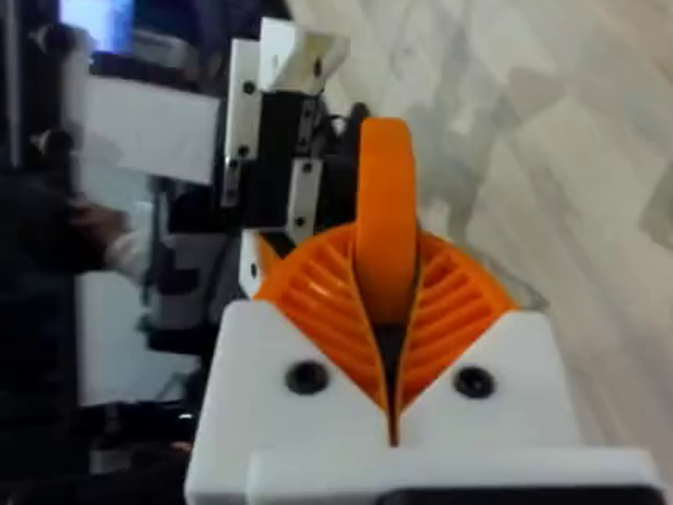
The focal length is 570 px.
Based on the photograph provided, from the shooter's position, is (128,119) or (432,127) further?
(432,127)

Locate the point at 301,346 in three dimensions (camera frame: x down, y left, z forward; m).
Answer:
(0.025, 0.009, 0.152)

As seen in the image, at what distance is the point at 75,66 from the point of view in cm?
36.4

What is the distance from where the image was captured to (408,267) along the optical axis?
179mm

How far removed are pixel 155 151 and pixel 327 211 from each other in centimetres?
12.1

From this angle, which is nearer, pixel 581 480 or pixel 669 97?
pixel 581 480

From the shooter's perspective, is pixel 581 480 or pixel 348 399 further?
pixel 348 399

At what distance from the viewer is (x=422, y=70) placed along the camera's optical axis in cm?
51.4

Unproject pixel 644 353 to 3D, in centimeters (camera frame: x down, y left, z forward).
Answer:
(5.7, -17.3, 30.9)

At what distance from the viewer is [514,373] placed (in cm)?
14.1

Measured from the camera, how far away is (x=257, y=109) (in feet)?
1.187

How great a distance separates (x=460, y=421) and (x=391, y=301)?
0.059 meters

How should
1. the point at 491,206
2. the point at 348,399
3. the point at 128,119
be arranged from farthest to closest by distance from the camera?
the point at 491,206
the point at 128,119
the point at 348,399

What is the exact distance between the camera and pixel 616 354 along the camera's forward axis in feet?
1.069

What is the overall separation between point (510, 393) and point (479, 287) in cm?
4.2

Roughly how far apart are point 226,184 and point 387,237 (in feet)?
0.714

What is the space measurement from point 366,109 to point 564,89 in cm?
26.8

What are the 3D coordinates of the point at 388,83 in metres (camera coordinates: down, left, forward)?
(-0.171, -0.053, 0.568)

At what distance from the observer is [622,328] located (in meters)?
0.322

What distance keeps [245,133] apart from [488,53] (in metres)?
0.206

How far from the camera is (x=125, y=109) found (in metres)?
0.375

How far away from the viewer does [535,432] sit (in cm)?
12.3

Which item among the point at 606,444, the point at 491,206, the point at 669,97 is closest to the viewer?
the point at 669,97
